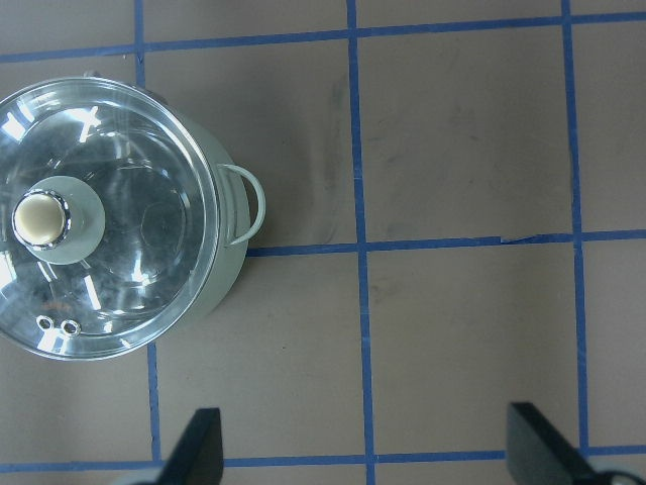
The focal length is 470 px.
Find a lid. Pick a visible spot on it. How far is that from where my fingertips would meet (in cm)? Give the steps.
Where the fingertips would meet: pixel (360, 414), depth ≈ 16.0 cm
Lid: pixel (131, 233), depth ≈ 43.6 cm
Ahead = object depth - fingertip depth = 43.6 - 16.0 = 27.6 cm
Right of the fingertips ≈ -19.5 cm
Down from the fingertips ≈ -6.5 cm
Distance = sqrt(ahead^2 + right^2 + down^2) = sqrt(27.6^2 + (-19.5)^2 + (-6.5)^2) = 34.4 cm
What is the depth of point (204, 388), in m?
0.531
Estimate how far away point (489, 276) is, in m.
0.518
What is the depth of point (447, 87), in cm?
51.6
